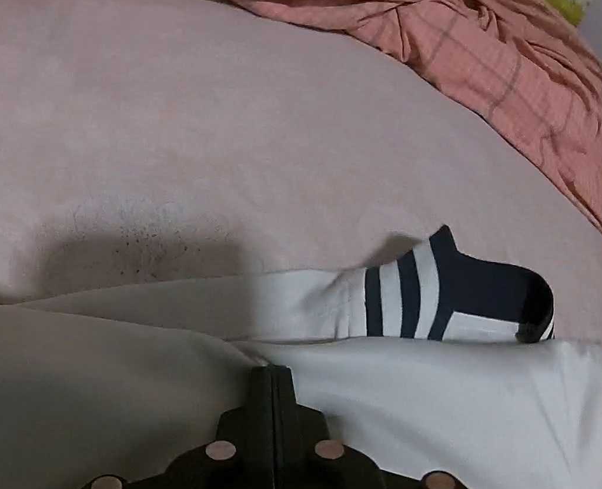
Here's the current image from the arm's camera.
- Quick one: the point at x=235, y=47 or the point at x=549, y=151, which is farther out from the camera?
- the point at x=549, y=151
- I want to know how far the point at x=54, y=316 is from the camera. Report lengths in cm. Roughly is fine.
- 9 cm
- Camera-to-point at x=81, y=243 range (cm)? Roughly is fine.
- 12 cm
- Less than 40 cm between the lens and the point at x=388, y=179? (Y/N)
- Y
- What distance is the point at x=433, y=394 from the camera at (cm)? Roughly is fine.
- 12 cm
